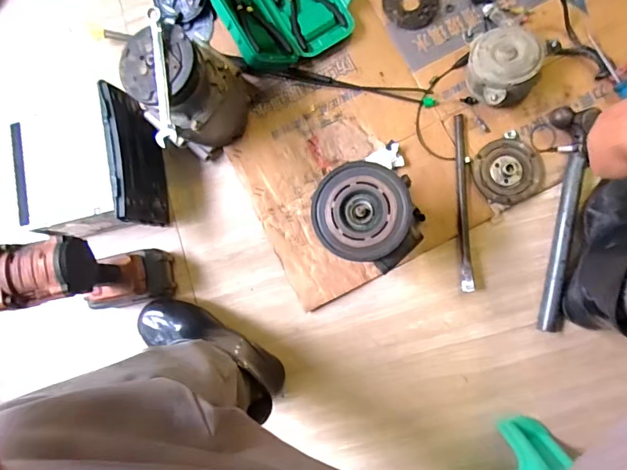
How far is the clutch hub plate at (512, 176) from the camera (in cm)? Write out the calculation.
Edges: (471, 171), (544, 171)
Real span ≈ 11.1 cm
Span in pixels = 544 - 471 = 73 px
Focal length ≈ 440 px
Depth = focal length · real span / span in pixels = 440 · 11.1 / 73 = 66.9 cm
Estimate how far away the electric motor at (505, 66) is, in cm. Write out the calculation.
Edges: (505, 25), (505, 107)
Real span ≈ 12.1 cm
Span in pixels = 107 - 25 = 82 px
Depth = focal length · real span / span in pixels = 440 · 12.1 / 82 = 64.9 cm
